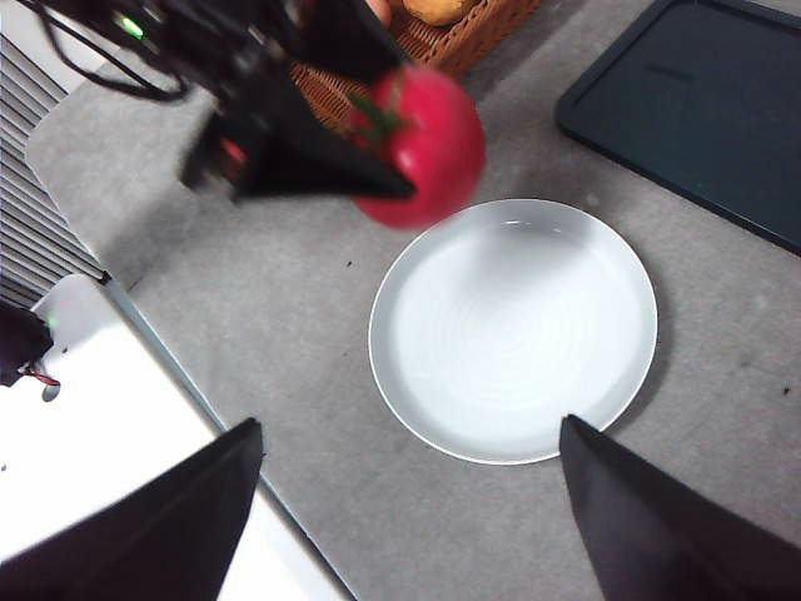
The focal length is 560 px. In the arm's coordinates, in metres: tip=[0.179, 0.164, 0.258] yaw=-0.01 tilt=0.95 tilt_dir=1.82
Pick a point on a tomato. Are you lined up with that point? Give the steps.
Tomato: pixel (432, 143)
Where the gripper would land if it went straight down: (555, 558)
Error right in the image ≈ -0.010 m
Error up in the image ≈ 0.145 m
Image right, in the arm's axes = (cos(yaw), sin(yaw)) = (cos(-0.01), sin(-0.01)) = (1.000, -0.010)
Image up, in the arm's axes = (-sin(yaw), cos(yaw)) = (0.010, 1.000)
Move = error right * image right + error up * image up = -0.010 * (1.000, -0.010) + 0.145 * (0.010, 1.000) = (-0.009, 0.145) m
New position = tip + move = (0.179, 0.164) + (-0.009, 0.145) = (0.170, 0.309) m
Length of the move = sqrt((-0.009)^2 + 0.145^2) = 0.145 m
Lined up (within 0.02 m)? 0.145 >= 0.02, so no
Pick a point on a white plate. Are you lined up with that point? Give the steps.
White plate: pixel (513, 319)
Where the gripper would land if it went straight down: (555, 558)
Error right in the image ≈ -0.007 m
Error up in the image ≈ 0.146 m
Image right, in the arm's axes = (cos(yaw), sin(yaw)) = (cos(-0.01), sin(-0.01)) = (1.000, -0.010)
Image up, in the arm's axes = (-sin(yaw), cos(yaw)) = (0.010, 1.000)
Move = error right * image right + error up * image up = -0.007 * (1.000, -0.010) + 0.146 * (0.010, 1.000) = (-0.006, 0.146) m
New position = tip + move = (0.179, 0.164) + (-0.006, 0.146) = (0.173, 0.310) m
Length of the move = sqrt((-0.006)^2 + 0.146^2) = 0.146 m
Lined up (within 0.02 m)? 0.146 >= 0.02, so no
